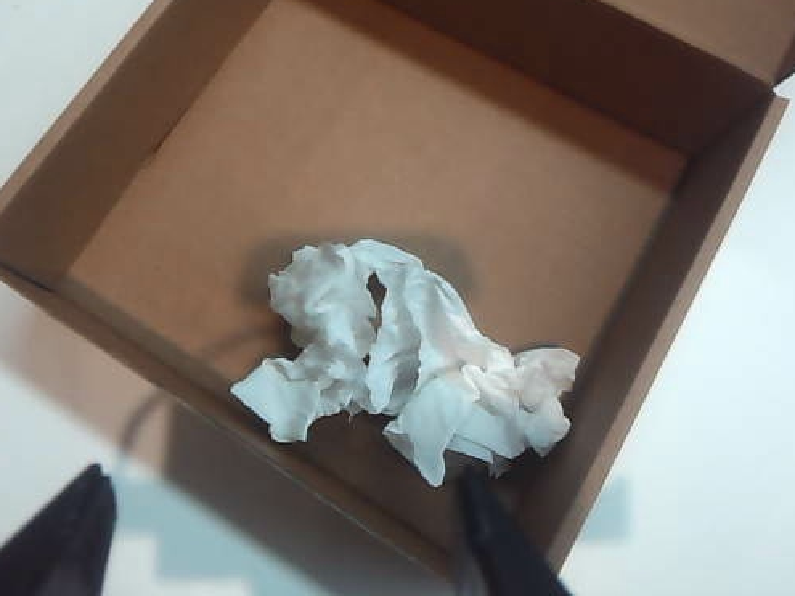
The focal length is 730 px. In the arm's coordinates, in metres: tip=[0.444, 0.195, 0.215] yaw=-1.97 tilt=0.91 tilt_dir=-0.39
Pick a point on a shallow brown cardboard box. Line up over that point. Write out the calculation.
Shallow brown cardboard box: at (495, 48)
Where the gripper would land: (327, 487)
Gap right in the image: about 0.062 m
Gap up in the image: about 0.174 m
Image right, in the arm's axes = (cos(yaw), sin(yaw)) = (cos(-1.97), sin(-1.97)) = (-0.389, -0.921)
Image up, in the arm's axes = (-sin(yaw), cos(yaw)) = (0.921, -0.389)
Move = gap right * image right + gap up * image up = 0.062 * (-0.389, -0.921) + 0.174 * (0.921, -0.389) = (0.136, -0.125) m
Target = tip + move = (0.444, 0.195) + (0.136, -0.125) = (0.580, 0.070) m
Length of the move = sqrt(0.136^2 + (-0.125)^2) = 0.185 m
Lined up before moving (within 0.02 m)? 0.185 >= 0.02, so no
